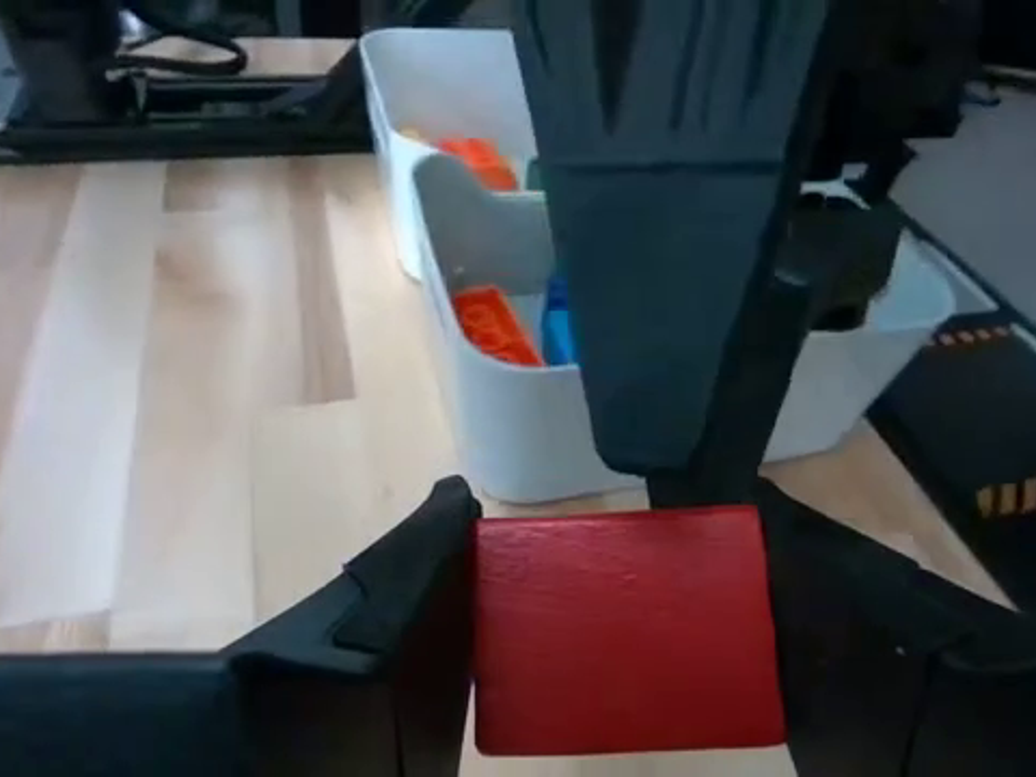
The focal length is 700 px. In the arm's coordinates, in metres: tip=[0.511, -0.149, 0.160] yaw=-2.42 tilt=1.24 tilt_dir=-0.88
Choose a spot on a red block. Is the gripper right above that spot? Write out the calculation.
Red block: at (631, 629)
Going straight down, the gripper lands at: (604, 516)
Error right in the image ≈ 0.000 m
Error up in the image ≈ -0.026 m
Image right, in the arm's axes = (cos(yaw), sin(yaw)) = (cos(-2.42), sin(-2.42)) = (-0.751, -0.661)
Image up, in the arm's axes = (-sin(yaw), cos(yaw)) = (0.661, -0.751)
Move = error right · image right + error up · image up = 0.000 · (-0.751, -0.661) + (-0.026) · (0.661, -0.751) = (-0.017, 0.020) m
Target = tip + move = (0.511, -0.149) + (-0.017, 0.020) = (0.494, -0.129) m
Length of the move = √((-0.017)² + 0.020²) = 0.026 m
Lined up (within 0.02 m)? 0.026 ≥ 0.02, so no
